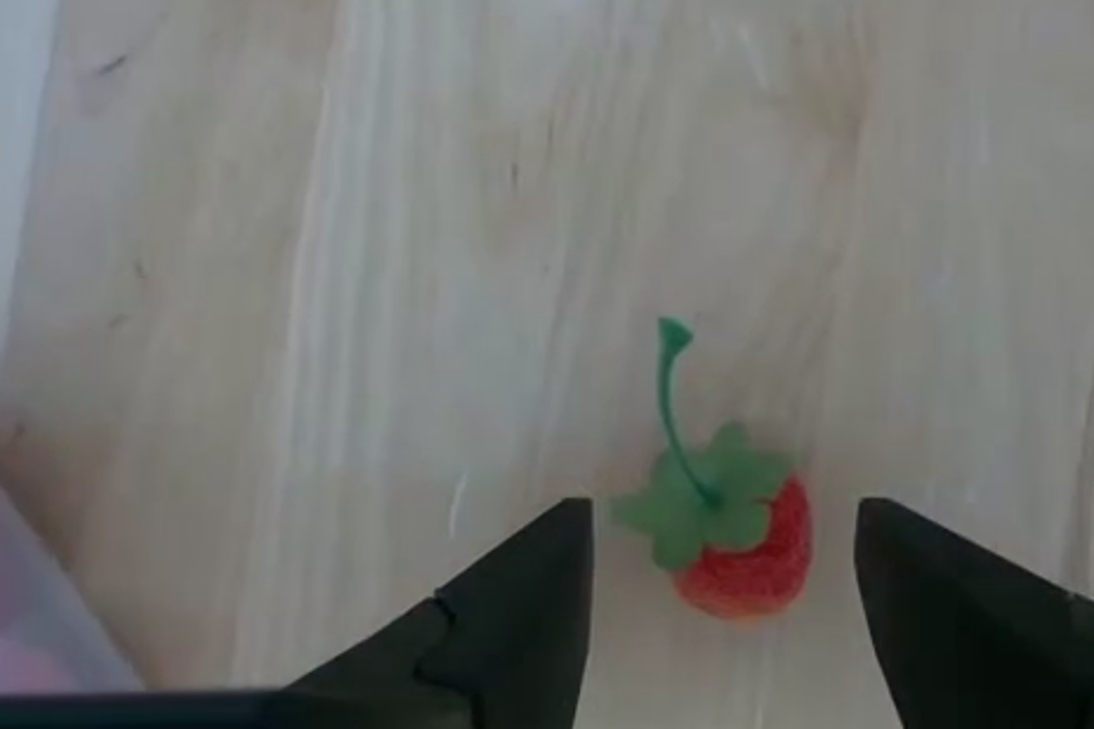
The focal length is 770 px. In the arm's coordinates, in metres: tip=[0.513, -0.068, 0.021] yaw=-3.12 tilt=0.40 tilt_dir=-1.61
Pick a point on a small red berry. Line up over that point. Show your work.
Small red berry: pixel (739, 534)
Going straight down, the gripper lands at: (725, 531)
Offset right in the picture ≈ 0.002 m
Offset up in the picture ≈ -0.001 m
Picture right, in the arm's axes = (cos(yaw), sin(yaw)) = (cos(-3.12), sin(-3.12)) = (-1.000, -0.022)
Picture up, in the arm's axes = (-sin(yaw), cos(yaw)) = (0.022, -1.000)
Move = offset right × picture right + offset up × picture up = 0.002 × (-1.000, -0.022) + (-0.001) × (0.022, -1.000) = (-0.002, 0.001) m
New position = tip + move = (0.513, -0.068) + (-0.002, 0.001) = (0.511, -0.067) m
Length of the move = √((-0.002)² + 0.001²) = 0.002 m
Lined up already (within 0.02 m)? 0.002 < 0.02, so yes
